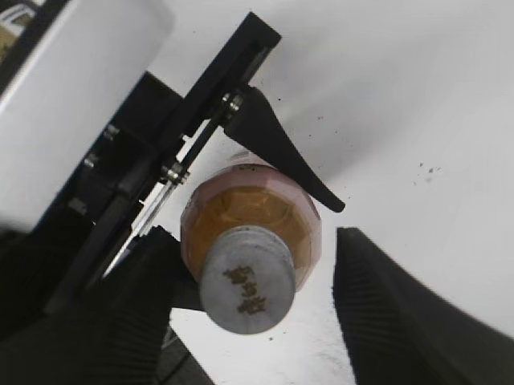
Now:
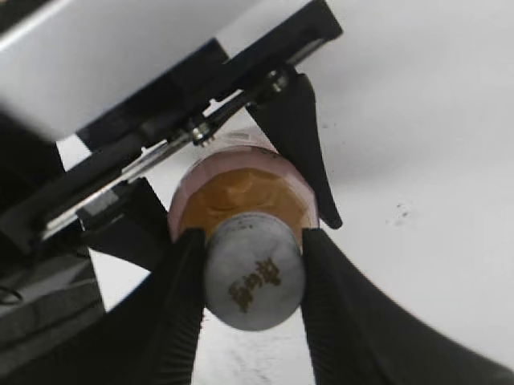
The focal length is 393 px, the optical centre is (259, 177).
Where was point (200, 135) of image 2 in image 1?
[175, 175]
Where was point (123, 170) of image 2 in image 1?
[133, 226]
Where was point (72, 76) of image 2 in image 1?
[17, 178]
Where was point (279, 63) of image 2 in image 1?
[232, 84]
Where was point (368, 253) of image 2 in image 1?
[407, 221]
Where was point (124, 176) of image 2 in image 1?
[134, 232]
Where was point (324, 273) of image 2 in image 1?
on the gripper
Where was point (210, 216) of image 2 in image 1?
[209, 243]
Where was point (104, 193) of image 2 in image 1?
[122, 253]
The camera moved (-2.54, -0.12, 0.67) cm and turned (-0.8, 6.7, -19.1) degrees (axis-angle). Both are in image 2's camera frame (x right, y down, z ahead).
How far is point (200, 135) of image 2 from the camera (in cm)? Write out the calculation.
Match in image 1: (175, 175)
Lens distortion: small
With the camera's turn undone = (175, 175) rotated by (0.8, -6.7, 19.1) degrees = (133, 133)
Shift in x = 133 − 200 = -67 px
Pixels from centre = 133 − 259 = -126 px
Depth = (focal length × move right − pixels from centre × move ahead) / shift = (393 × (-2.54) − (-126) × 0.67) / (-67) = (-998.22 − (-84.42)) / (-67) = -913.8 / (-67) = 13.6 cm
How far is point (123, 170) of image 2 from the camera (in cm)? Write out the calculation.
Match in image 1: (133, 226)
Lens distortion: small
With the camera's turn undone = (133, 226) rotated by (0.8, -6.7, 19.1) degrees = (72, 169)
Shift in x = 72 − 123 = -51 px
Pixels from centre = 72 − 259 = -187 px
Depth = (focal length × move right − pixels from centre × move ahead) / shift = (393 × (-2.54) − (-187) × 0.67) / (-51) = (-998.22 − (-125.29)) / (-51) = -872.93 / (-51) = 17.1 cm
